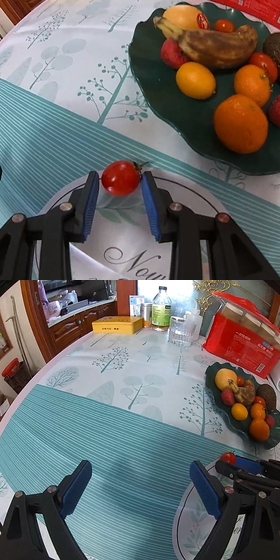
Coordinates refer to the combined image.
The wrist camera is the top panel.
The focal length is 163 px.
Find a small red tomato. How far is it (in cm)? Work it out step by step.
Position in the image: (120, 177)
Edges: (117, 196), (124, 160)
Apparent span = √((124 - 117)² + (196 - 160)²) = 37 px
True span ≈ 2.8 cm
Depth = focal length × true span / apparent span = 163 × 2.8 / 37 = 12.3 cm
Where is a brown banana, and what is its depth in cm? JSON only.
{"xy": [212, 46], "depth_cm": 10.3}
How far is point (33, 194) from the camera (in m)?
0.144
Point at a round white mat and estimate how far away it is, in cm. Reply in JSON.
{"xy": [132, 256], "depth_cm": 10.7}
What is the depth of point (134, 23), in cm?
20.3
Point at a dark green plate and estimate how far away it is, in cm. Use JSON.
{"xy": [172, 123], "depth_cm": 10.9}
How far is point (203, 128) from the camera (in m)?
0.117
